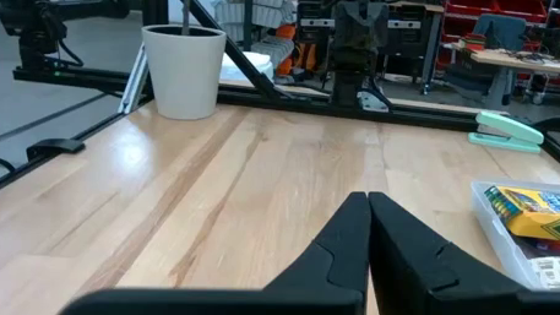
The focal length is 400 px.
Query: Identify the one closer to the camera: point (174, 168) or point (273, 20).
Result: Looks like point (174, 168).
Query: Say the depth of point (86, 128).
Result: About 621 mm from the camera.
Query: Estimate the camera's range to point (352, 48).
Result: Its depth is about 688 mm.
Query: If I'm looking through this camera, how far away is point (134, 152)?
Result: Close to 547 mm.
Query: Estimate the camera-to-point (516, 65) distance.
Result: That's 2125 mm.
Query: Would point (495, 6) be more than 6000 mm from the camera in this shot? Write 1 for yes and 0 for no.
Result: 0
